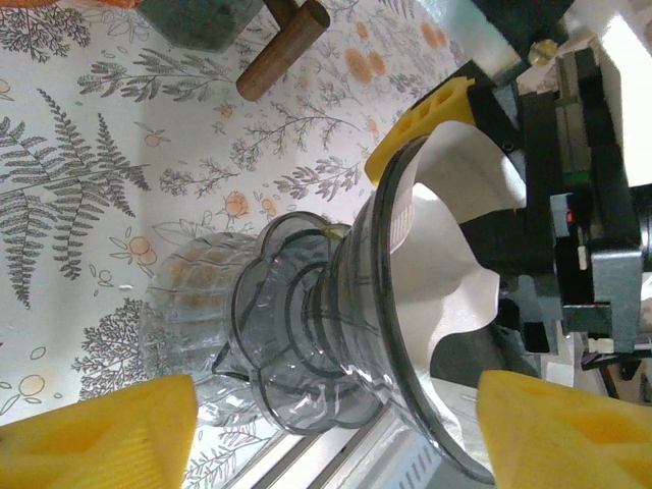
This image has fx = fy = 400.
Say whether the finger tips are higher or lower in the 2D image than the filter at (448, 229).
Lower.
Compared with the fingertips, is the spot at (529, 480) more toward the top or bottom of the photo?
Bottom.
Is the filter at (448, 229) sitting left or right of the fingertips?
Right.
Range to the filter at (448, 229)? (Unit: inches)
4.3 inches.
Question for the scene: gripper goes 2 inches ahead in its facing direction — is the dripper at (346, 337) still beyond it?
No.
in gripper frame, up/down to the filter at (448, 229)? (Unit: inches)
1.1 inches up.
